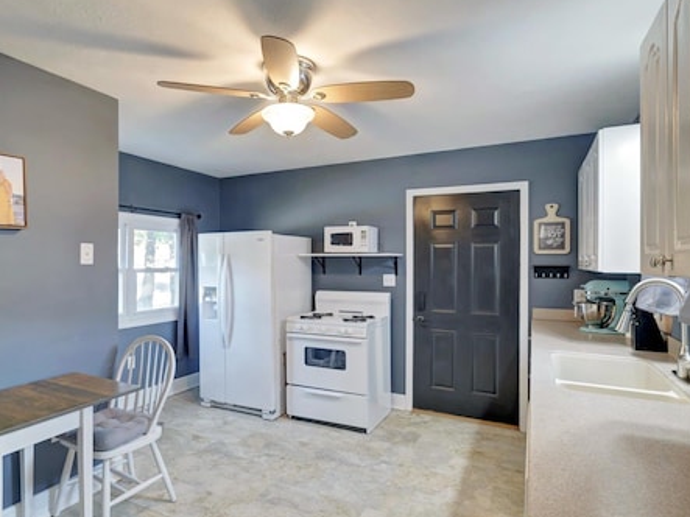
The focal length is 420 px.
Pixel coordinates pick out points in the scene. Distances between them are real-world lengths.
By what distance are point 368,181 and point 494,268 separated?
1408 millimetres

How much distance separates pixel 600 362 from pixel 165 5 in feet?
8.46

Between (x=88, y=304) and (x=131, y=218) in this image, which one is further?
(x=131, y=218)

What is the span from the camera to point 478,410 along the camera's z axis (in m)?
3.72

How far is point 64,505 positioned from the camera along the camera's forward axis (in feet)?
7.23

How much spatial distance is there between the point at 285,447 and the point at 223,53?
2.63 metres

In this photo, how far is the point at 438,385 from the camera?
3867mm

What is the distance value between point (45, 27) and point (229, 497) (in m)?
2.56

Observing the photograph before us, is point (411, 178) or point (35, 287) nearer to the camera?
point (35, 287)

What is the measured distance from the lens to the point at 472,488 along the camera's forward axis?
2.62 m

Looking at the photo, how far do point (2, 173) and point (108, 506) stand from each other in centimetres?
171

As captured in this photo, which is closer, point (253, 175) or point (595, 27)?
point (595, 27)

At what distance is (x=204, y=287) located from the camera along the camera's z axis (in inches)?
156

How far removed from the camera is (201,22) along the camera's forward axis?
1722 mm

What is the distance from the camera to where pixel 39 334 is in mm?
2121

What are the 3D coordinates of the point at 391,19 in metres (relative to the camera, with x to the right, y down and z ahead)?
(0.18, -0.98, 1.76)

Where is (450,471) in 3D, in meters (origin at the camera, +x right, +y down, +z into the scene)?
(0.68, 1.40, 2.83)

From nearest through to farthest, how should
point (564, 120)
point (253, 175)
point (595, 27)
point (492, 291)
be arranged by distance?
point (595, 27)
point (564, 120)
point (492, 291)
point (253, 175)

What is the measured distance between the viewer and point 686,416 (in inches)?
57.1

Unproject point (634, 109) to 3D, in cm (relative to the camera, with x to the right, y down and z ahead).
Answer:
(182, -94, 286)

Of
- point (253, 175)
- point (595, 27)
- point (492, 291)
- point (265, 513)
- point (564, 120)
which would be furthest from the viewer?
point (253, 175)

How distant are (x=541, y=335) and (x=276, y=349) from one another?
209cm

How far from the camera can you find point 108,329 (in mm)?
2502
